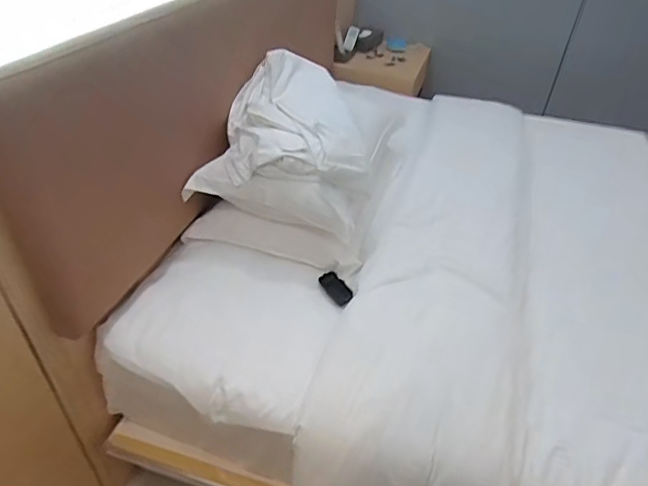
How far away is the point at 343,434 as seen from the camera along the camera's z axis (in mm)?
974

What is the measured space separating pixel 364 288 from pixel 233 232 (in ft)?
1.252

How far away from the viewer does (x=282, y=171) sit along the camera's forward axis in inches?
48.11

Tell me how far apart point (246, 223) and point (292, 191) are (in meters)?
0.162

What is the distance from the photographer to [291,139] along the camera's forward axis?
1.260 meters

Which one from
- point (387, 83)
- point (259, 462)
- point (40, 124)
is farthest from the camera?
point (387, 83)

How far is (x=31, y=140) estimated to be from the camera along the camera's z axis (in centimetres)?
102.8

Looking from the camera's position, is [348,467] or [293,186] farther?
[293,186]

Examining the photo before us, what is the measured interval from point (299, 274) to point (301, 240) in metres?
0.094

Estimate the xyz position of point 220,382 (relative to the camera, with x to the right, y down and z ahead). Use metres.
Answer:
(-0.221, 0.298, 1.042)

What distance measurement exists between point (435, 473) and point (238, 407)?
407mm

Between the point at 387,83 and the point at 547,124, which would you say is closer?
the point at 547,124

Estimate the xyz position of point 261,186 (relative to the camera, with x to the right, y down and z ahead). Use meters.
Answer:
(-0.159, -0.145, 1.246)

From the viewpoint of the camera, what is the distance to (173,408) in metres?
1.100

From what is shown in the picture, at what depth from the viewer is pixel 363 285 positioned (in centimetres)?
122.1

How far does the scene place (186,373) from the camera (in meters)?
1.048

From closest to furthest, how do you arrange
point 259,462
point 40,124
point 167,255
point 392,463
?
point 392,463 < point 40,124 < point 259,462 < point 167,255

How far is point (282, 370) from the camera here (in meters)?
1.072

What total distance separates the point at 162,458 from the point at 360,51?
2.153 meters

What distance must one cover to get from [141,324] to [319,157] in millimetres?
578

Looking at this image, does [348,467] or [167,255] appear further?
[167,255]

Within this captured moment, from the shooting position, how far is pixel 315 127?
1271 mm

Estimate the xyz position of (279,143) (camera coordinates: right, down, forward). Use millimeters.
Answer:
(-112, -252, 1238)
